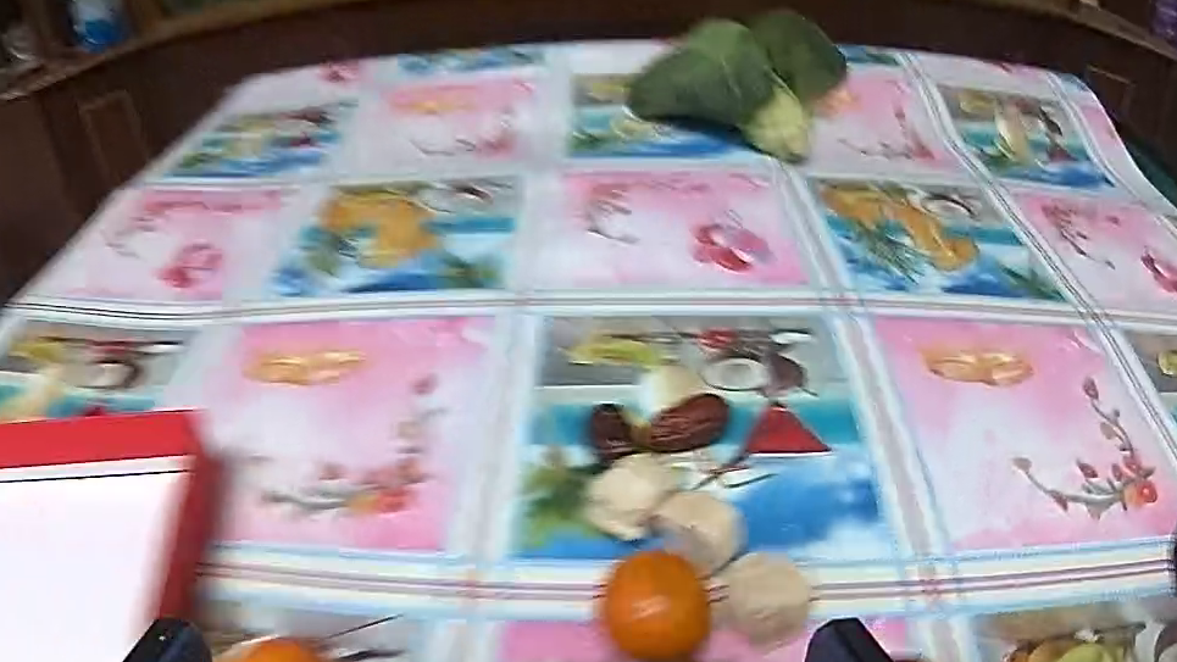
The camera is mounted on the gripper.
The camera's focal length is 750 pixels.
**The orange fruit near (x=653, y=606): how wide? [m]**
0.029 m

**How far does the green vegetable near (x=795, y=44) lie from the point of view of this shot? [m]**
0.416 m

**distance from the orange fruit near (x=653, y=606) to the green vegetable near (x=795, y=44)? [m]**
0.395 m

